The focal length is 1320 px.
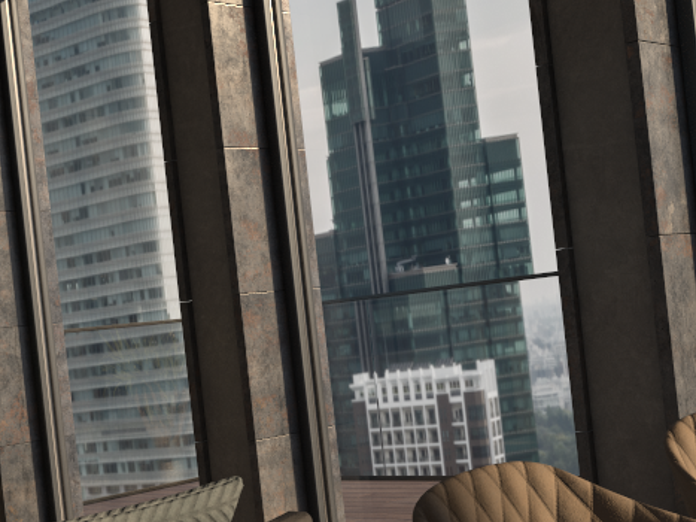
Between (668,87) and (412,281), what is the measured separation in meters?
1.35

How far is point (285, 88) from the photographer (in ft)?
18.2

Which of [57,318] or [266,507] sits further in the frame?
[57,318]

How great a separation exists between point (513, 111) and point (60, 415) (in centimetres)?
316

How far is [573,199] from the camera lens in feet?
14.1

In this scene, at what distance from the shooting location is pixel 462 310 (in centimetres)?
497

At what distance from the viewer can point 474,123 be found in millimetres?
4901

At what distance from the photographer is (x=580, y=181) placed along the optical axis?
4290 millimetres

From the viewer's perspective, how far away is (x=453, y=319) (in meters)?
5.00

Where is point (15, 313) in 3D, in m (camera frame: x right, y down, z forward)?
(-1.72, 0.27, 6.78)

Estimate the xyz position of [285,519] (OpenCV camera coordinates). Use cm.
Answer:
(-12, 48, 243)

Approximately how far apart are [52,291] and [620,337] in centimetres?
348

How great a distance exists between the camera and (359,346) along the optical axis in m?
5.32

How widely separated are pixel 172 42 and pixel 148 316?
1.35 metres

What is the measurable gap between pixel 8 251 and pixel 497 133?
305 cm

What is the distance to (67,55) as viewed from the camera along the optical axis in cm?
656

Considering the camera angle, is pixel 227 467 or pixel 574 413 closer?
pixel 574 413

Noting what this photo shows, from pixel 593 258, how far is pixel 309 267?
156 centimetres

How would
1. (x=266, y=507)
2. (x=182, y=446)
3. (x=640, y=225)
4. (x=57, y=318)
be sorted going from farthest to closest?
(x=57, y=318) → (x=182, y=446) → (x=266, y=507) → (x=640, y=225)

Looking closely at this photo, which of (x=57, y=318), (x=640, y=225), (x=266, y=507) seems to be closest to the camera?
(x=640, y=225)

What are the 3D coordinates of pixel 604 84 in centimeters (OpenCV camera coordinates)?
(81, -56, 422)

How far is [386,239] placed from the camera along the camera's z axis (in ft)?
17.1

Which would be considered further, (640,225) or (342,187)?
(342,187)
